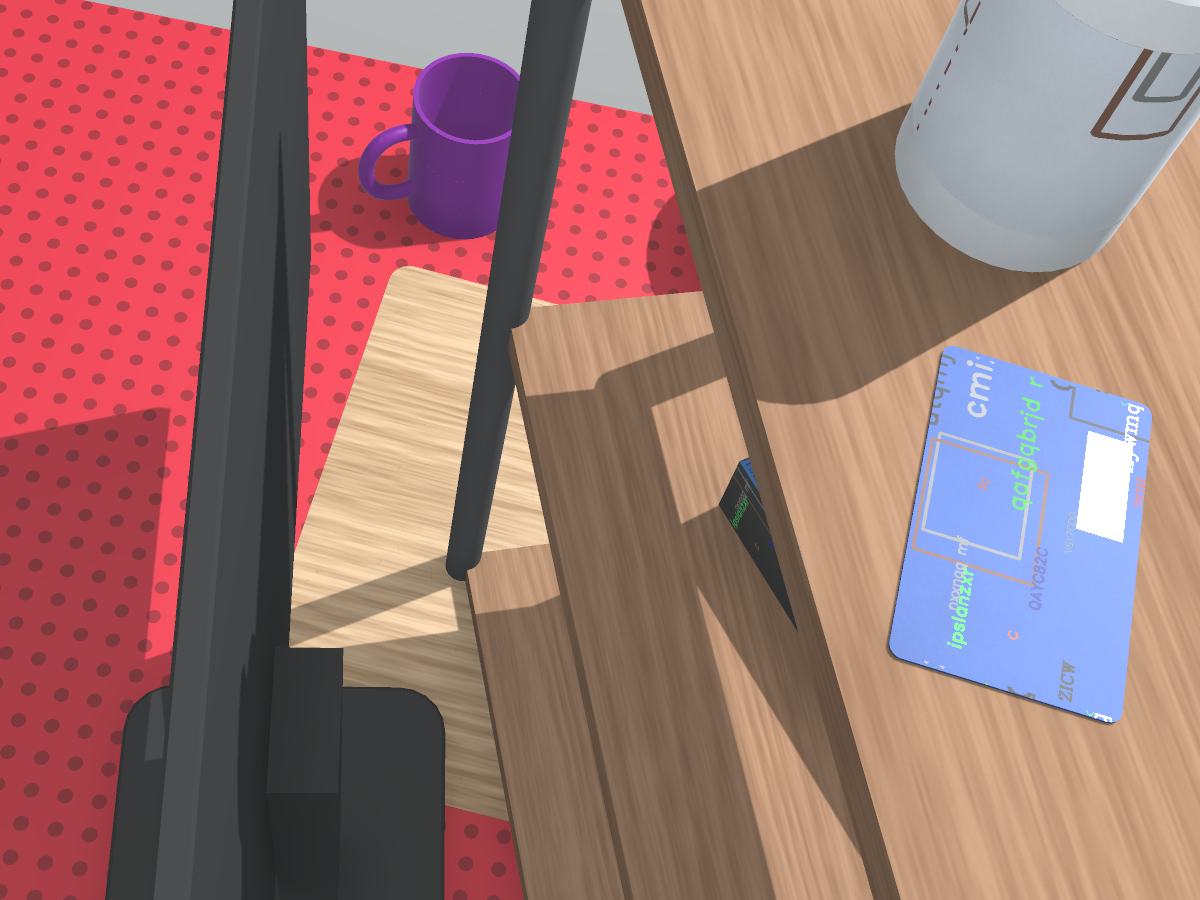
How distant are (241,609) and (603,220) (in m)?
0.66

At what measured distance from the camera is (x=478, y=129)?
1.03m

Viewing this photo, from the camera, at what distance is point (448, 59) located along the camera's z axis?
3.189ft

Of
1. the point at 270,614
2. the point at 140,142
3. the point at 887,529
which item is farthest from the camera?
the point at 140,142

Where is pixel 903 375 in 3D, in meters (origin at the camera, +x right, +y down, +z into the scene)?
(0.074, -0.018, 0.385)

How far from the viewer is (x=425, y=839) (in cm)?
83.0

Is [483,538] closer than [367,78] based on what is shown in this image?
Yes

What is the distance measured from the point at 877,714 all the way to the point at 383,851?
53.4cm

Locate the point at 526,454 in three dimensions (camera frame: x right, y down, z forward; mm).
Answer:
(-45, 3, 959)

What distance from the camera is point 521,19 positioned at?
52.51 inches

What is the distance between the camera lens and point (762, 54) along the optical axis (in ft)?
1.41

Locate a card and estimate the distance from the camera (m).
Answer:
[1025,536], 0.368 m

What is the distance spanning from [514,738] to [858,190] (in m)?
0.51

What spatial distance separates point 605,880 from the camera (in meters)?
0.83

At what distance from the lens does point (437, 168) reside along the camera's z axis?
97.1 centimetres

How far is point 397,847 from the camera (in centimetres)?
82.6

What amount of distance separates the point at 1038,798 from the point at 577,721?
1.788 ft

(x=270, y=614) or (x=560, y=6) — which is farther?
(x=270, y=614)
